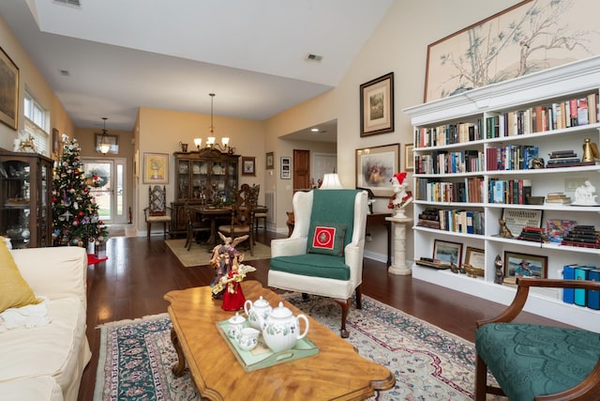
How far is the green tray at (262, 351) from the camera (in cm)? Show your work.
Edge pixels: (217, 328), (319, 350)
Actual span: about 39.8 cm
Span in pixels = sqrt((319 - 217)^2 + (350 - 328)^2) = 104 px
Focal length: about 320 px
Depth = focal length * actual span / span in pixels = 320 * 39.8 / 104 = 122.5 cm
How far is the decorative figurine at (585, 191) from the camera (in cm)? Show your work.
Edge pixels: (571, 202), (599, 202)
Actual span: about 22.2 cm
Span in pixels = 599 - 571 = 28 px
Depth = focal length * actual span / span in pixels = 320 * 22.2 / 28 = 253.7 cm
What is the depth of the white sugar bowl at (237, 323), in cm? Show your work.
Edge pixels: (236, 311), (236, 338)
Actual span: about 11.3 cm
Span in pixels = 338 - 311 = 27 px
Depth = focal length * actual span / span in pixels = 320 * 11.3 / 27 = 133.9 cm
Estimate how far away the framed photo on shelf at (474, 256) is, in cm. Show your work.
Edge pixels: (474, 247), (474, 268)
Actual span: about 22.3 cm
Span in pixels = 268 - 247 = 21 px
Depth = focal length * actual span / span in pixels = 320 * 22.3 / 21 = 339.8 cm
